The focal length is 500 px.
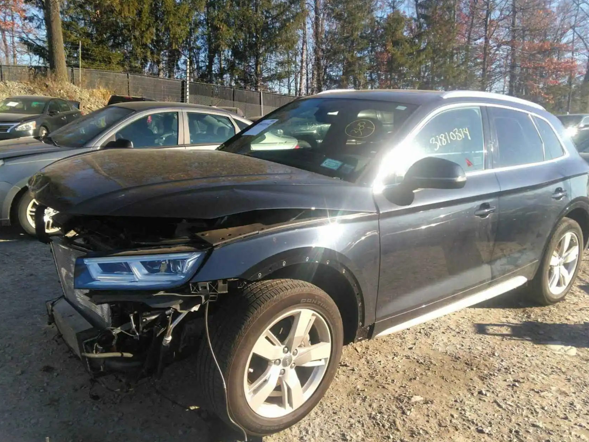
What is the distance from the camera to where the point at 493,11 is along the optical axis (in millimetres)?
33917

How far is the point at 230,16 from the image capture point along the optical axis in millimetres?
31893

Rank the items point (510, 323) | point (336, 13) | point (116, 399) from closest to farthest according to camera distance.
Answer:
point (116, 399)
point (510, 323)
point (336, 13)

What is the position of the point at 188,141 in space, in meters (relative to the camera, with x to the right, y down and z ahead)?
(-1.41, -1.05, 6.68)

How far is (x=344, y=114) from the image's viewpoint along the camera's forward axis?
3.60 m

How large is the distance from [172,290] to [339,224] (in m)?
0.97

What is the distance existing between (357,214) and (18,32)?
32273mm

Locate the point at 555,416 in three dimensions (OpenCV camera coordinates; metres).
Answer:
(1.56, 1.17, 2.98)

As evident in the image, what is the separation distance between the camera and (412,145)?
3224 mm

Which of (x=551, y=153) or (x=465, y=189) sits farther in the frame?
(x=551, y=153)

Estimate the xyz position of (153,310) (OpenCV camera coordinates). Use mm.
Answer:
(-652, 415, 2311)

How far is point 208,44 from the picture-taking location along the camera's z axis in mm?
32329

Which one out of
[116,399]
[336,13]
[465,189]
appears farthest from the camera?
[336,13]

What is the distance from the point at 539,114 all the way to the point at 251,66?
3039 centimetres

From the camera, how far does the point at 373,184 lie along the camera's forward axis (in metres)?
2.95

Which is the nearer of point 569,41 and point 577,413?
point 577,413

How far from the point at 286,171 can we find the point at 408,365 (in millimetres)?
1619

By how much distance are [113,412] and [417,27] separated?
126ft

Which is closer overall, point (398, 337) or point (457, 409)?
point (457, 409)

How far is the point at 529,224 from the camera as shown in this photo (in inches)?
155

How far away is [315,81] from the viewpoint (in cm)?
3429

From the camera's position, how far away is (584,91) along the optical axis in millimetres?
35488

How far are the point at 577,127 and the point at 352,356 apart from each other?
20831 millimetres
